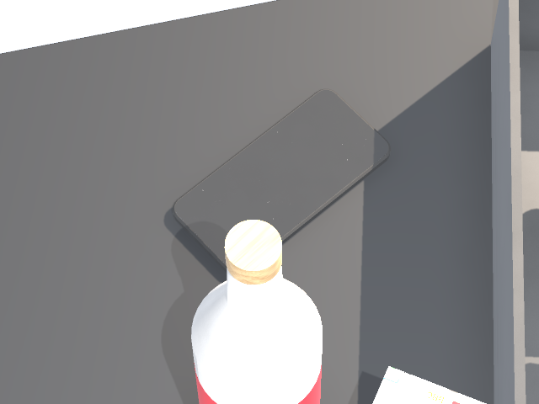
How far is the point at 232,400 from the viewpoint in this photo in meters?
1.03

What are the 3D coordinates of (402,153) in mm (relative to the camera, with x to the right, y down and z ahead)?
(97, -35, 1302)

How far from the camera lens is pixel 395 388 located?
1.01m

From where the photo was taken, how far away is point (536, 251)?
1.26 meters

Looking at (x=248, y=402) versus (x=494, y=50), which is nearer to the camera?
(x=248, y=402)

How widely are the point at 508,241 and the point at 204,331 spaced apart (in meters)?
0.24

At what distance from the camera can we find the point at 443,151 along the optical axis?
4.273ft

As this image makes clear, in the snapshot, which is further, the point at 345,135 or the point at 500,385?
the point at 345,135

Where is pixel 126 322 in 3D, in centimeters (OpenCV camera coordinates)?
(-9.9, 8.4, 124.2)

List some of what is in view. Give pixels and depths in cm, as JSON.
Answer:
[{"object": "phone", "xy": [285, 173], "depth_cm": 128.6}]

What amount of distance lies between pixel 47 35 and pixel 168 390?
1.944 ft

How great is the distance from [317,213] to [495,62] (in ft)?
0.56

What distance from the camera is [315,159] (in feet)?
4.24

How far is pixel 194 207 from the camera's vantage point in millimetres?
1274

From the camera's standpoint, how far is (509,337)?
1.13 metres

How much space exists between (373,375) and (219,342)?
242 mm

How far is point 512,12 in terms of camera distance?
47.83 inches

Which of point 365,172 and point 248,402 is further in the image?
point 365,172
